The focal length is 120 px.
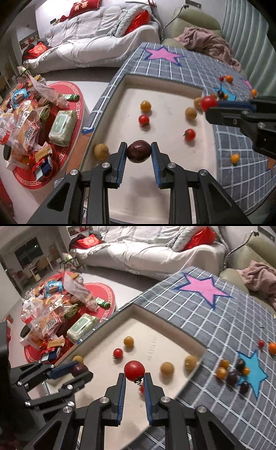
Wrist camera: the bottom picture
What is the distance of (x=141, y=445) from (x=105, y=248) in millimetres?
1949

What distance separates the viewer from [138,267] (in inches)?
44.93

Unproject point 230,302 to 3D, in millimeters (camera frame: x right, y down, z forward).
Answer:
(321, -130, 319)

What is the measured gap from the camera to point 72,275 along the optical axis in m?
0.630

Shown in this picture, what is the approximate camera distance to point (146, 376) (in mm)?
108

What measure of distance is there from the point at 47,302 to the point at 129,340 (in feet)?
1.960

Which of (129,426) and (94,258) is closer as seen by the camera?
(129,426)

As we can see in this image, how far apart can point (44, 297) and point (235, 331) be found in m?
0.990

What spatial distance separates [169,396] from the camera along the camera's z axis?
7.48 inches

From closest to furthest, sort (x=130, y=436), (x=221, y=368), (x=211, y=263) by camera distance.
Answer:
1. (x=130, y=436)
2. (x=221, y=368)
3. (x=211, y=263)

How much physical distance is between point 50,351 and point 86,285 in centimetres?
64.7

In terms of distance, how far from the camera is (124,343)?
247 mm

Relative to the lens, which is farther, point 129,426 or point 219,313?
point 219,313

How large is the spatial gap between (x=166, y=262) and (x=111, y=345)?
94.5 cm

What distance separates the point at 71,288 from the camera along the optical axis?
1.610 feet

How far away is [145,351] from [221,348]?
18.0cm

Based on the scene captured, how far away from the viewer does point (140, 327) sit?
11.21 inches

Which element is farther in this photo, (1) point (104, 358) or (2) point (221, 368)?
(1) point (104, 358)

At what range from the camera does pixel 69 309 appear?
1.711 feet

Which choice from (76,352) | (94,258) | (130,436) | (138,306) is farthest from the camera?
(94,258)

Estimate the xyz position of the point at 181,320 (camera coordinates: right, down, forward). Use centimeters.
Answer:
(10.9, -4.4, 28.8)

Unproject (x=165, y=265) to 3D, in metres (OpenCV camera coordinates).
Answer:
(0.242, -0.634, 0.892)

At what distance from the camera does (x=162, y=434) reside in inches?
6.01
